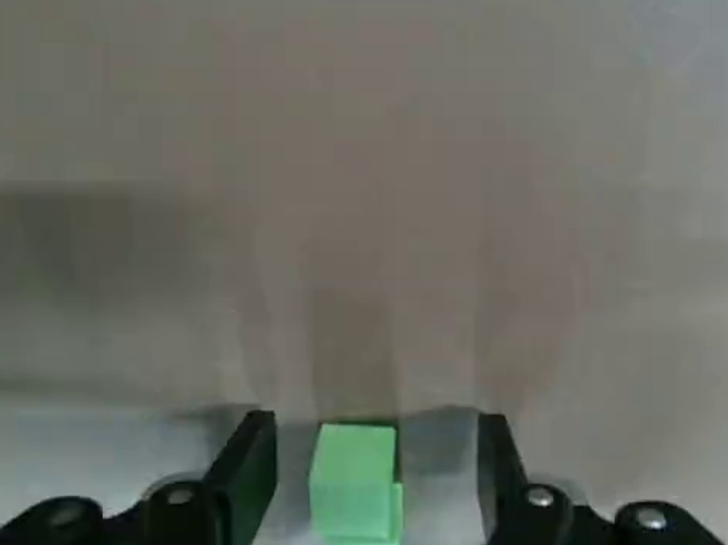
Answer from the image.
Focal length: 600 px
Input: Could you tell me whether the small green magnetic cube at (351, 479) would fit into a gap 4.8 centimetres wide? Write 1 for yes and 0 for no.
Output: 1
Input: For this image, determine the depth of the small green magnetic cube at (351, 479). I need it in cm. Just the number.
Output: 13.9
